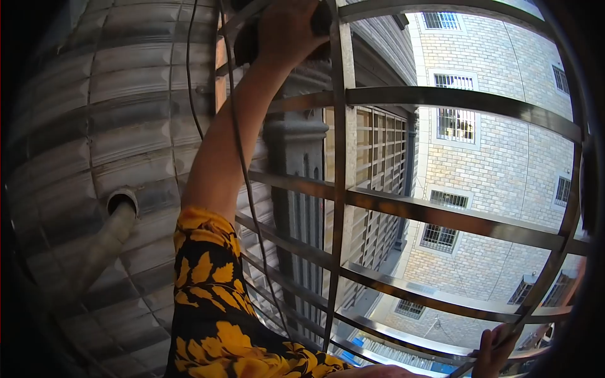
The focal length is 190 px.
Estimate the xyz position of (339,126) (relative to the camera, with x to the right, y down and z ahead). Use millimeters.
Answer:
(43, -66, 205)

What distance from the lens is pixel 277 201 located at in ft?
1.95

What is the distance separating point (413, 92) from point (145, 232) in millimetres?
526

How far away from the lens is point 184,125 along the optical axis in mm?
358

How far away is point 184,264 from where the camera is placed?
0.16m

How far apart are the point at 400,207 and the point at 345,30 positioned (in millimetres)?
218

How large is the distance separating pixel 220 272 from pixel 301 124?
1.452ft

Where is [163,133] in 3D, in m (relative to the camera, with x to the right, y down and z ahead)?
(-0.291, -0.112, 0.326)

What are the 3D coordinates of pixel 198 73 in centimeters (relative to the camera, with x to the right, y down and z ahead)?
(-23.9, -26.5, 35.4)

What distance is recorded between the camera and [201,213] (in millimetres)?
196

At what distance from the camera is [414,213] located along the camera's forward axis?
174 mm

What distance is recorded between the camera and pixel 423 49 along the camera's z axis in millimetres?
4776

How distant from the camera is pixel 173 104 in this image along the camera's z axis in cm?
33.2

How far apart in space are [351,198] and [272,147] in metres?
0.37

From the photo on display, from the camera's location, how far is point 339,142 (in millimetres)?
211

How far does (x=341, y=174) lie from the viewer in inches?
8.69
